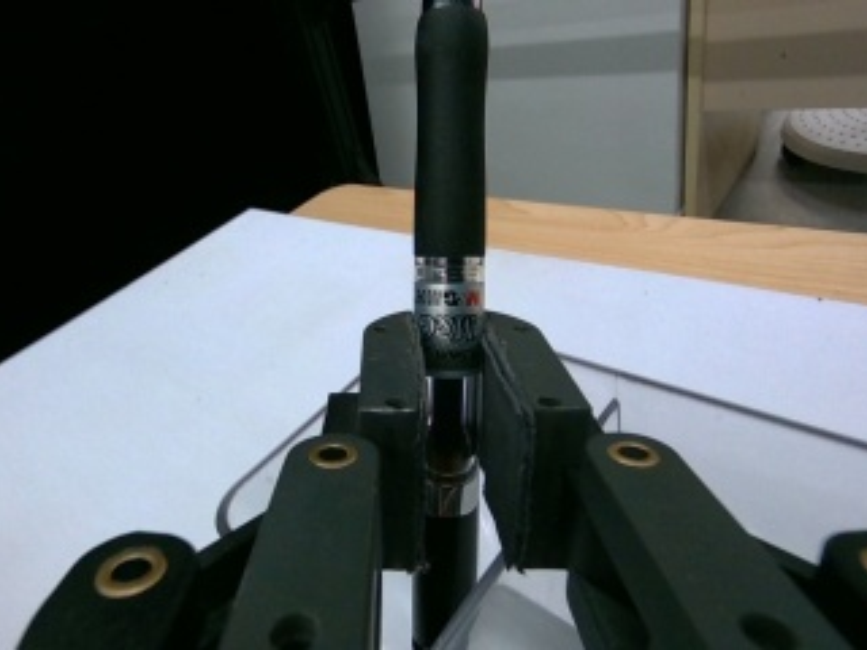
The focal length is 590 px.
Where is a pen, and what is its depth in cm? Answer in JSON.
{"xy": [456, 239], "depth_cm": 9.9}
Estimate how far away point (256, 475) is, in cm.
24.6
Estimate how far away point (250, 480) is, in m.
0.243
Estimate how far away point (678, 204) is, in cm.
133.9
